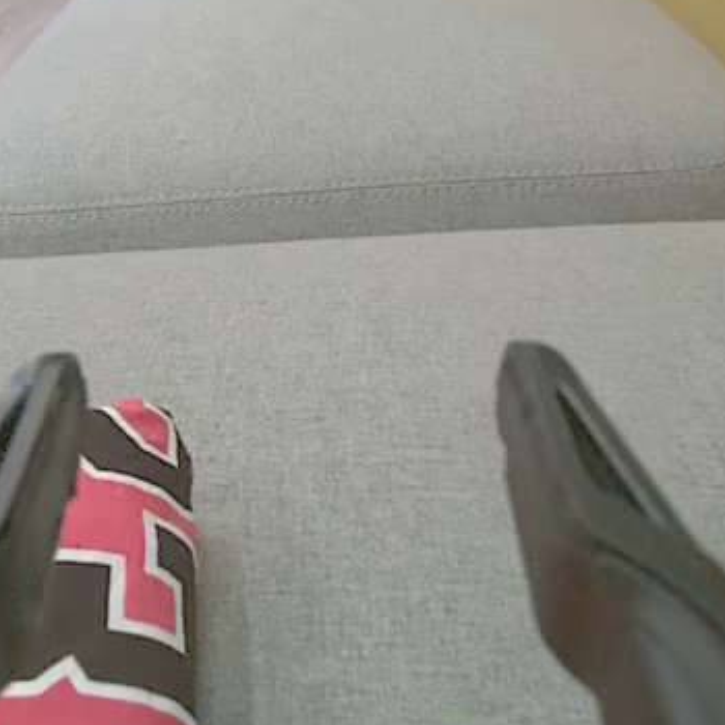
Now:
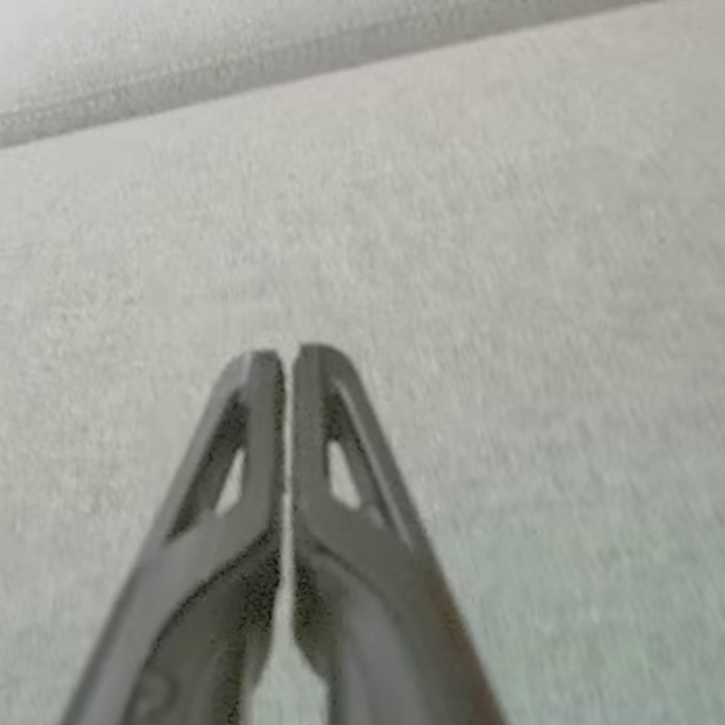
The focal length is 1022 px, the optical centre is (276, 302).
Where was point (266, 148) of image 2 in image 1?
[244, 327]
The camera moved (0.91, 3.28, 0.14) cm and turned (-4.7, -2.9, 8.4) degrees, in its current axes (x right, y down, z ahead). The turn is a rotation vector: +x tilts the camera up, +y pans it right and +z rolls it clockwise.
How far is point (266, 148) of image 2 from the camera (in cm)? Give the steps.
In image 1: (244, 327)
Lens distortion: small
Without the rotation = (244, 327) rotated by (4.7, 2.9, -8.4) degrees = (293, 244)
Disparity in y = 244 - 148 = 96 px
Pixels from centre = 244 - 302 = -58 px
Depth = (focal length × move down - pixels from centre × move ahead) / disparity = (1022 × 3.28 - (-58) × 0.14) / 96 = (3352.16 - (-8.12)) / 96 = 3360.28 / 96 = 35.0 cm
